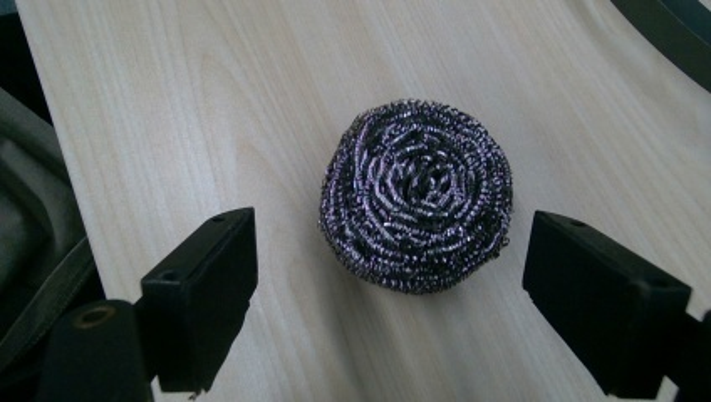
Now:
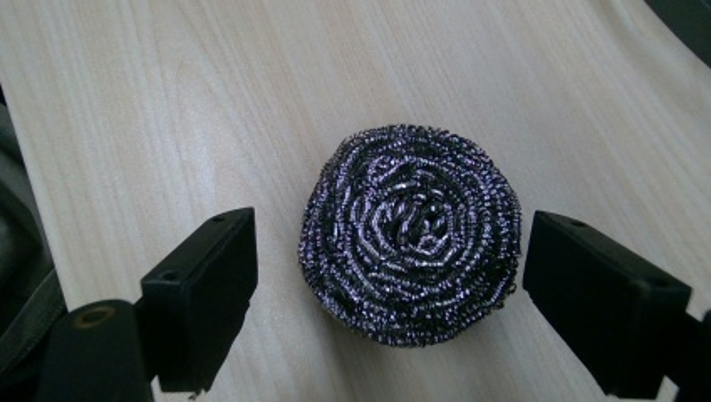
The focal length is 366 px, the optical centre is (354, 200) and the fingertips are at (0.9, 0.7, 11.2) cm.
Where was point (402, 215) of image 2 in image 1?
[412, 173]
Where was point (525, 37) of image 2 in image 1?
[512, 33]
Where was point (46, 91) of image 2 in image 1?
[80, 78]
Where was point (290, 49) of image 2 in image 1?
[304, 42]
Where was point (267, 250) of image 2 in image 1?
[286, 220]
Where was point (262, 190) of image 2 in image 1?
[280, 166]
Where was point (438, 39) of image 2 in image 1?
[436, 34]
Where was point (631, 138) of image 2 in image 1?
[605, 120]
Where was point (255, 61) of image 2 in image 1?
[273, 52]
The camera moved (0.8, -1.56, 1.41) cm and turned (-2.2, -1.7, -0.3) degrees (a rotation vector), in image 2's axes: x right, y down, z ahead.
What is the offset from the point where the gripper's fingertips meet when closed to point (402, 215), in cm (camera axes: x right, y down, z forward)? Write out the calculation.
Match in image 1: (412, 173)
Lens distortion: small
With the camera's turn undone = (412, 173) rotated by (2.2, 1.7, 0.3) degrees = (424, 159)
Parallax in y = 159 - 215 = -56 px
Pixels from centre = 159 - 200 = -41 px
Depth = (focal length · move down - pixels from centre · move ahead) / parallax = (366 · (-1.56) - (-41) · 1.41) / (-56) = (-570.96 - (-57.81)) / (-56) = -513.15 / (-56) = 9.2 cm
Right of the camera = (x - centre x) · depth / focal length = (402 - 354) · 9.2 / 366 = 1.2 cm
Down from the camera = (y - centre y) · depth / focal length = (215 - 200) · 9.2 / 366 = 0.4 cm
From the fingertips = (right, down, depth) - fingertips = (1.2, 0.4, 9.2) - (0.9, 0.7, 11.2) = (0.3, -0.3, -2.0) cm
Would closing now pinch that exact spot? yes
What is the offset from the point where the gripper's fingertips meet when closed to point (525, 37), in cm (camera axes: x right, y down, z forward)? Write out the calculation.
Match in image 1: (512, 33)
Lens distortion: small
With the camera's turn undone = (512, 33) rotated by (2.2, 1.7, 0.3) degrees = (529, 14)
Parallax in y = 14 - 37 = -23 px
Pixels from centre = 14 - 200 = -186 px
Depth = (focal length · move down - pixels from centre · move ahead) / parallax = (366 · (-1.56) - (-186) · 1.41) / (-23) = (-570.96 - (-262.26)) / (-23) = -308.7 / (-23) = 13.4 cm
Right of the camera = (x - centre x) · depth / focal length = (525 - 354) · 13.4 / 366 = 6.3 cm
Down from the camera = (y - centre y) · depth / focal length = (37 - 200) · 13.4 / 366 = -6.0 cm
From the fingertips = (right, down, depth) - fingertips = (6.3, -6.0, 13.4) - (0.9, 0.7, 11.2) = (5.4, -6.7, 2.2) cm
Would closing now pinch that exact spot? no
